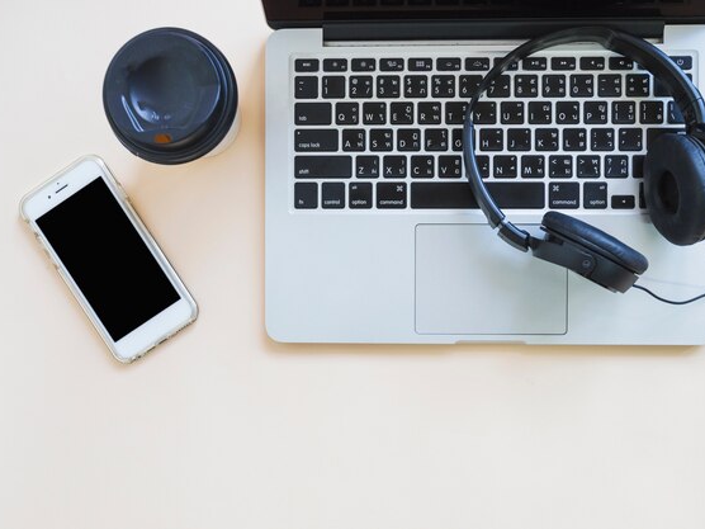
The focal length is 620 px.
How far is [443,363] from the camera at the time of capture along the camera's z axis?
572 millimetres

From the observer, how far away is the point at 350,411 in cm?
57

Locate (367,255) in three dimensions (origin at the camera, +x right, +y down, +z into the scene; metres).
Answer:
(0.01, -0.01, 0.55)

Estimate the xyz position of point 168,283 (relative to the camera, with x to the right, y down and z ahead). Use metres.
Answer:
(-0.17, 0.02, 0.58)

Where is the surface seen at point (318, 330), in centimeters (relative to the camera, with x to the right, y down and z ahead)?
(-3, 6, 56)

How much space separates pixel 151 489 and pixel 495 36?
0.53 m

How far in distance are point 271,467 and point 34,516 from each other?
0.78ft

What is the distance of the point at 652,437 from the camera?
56 cm

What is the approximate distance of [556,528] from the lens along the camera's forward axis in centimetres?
56

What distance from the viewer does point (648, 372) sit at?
561 mm

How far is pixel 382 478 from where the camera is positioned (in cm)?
57

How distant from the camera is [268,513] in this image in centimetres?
58

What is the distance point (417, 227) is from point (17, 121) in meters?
0.40

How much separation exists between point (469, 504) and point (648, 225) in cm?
30

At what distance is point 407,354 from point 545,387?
131 mm

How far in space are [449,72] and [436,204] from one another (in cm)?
12

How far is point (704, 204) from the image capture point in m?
0.48

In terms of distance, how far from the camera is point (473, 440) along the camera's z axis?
57 centimetres
